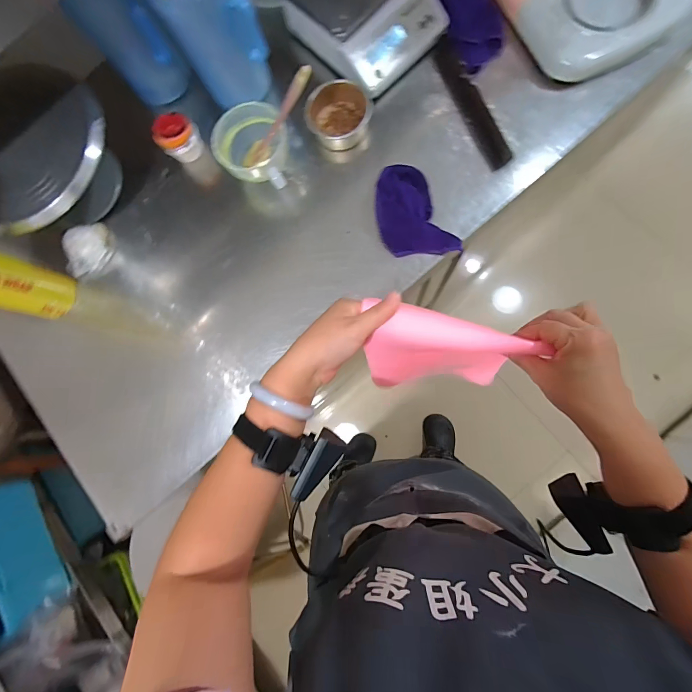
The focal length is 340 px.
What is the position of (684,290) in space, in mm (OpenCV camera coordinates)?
(1381, -227, 1376)

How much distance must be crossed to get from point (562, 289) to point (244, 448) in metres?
1.864

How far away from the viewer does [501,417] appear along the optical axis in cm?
116.6

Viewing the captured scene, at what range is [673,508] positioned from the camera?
0.874 ft

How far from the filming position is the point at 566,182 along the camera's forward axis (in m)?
1.520

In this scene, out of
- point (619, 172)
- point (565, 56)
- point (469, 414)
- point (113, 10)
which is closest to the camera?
point (113, 10)

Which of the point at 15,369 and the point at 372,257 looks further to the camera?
the point at 15,369

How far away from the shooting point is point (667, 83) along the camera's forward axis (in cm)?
125.4

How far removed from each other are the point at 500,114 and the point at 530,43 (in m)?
0.158

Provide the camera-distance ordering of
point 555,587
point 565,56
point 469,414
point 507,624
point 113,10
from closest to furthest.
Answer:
point 507,624
point 555,587
point 113,10
point 565,56
point 469,414

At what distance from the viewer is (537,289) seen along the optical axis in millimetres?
1814

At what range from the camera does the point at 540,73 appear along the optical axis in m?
0.611

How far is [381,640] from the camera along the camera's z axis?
223 millimetres

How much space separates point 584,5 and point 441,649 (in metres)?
0.927

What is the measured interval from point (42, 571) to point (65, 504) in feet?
0.735

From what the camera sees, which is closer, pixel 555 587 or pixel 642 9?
pixel 555 587

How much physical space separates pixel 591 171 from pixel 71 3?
1.773m

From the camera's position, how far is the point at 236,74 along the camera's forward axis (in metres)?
0.625

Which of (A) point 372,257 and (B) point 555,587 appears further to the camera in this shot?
(A) point 372,257

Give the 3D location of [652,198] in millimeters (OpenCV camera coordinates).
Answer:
(1400, -674, 1538)

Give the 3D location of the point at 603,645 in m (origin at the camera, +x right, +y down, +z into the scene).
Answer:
(0.164, 0.190, 0.214)

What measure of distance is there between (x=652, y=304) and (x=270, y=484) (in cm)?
178.6

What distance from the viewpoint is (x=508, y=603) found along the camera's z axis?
24.7cm
